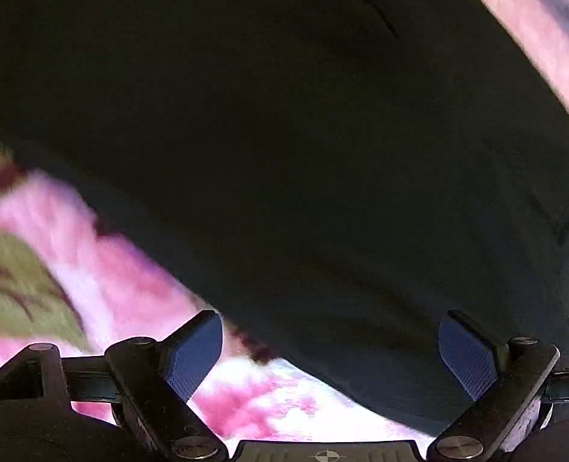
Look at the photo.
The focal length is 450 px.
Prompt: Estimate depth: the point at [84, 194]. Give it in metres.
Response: It's roughly 0.214 metres from the lens.

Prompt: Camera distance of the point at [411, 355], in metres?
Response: That's 0.241 metres.

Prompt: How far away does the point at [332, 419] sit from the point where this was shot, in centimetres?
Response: Around 22.5 centimetres.

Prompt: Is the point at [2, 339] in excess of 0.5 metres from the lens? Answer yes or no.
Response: No

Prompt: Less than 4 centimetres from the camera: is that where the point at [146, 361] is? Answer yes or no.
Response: No

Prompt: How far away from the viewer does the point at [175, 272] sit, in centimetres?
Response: Somewhere near 22.3 centimetres.

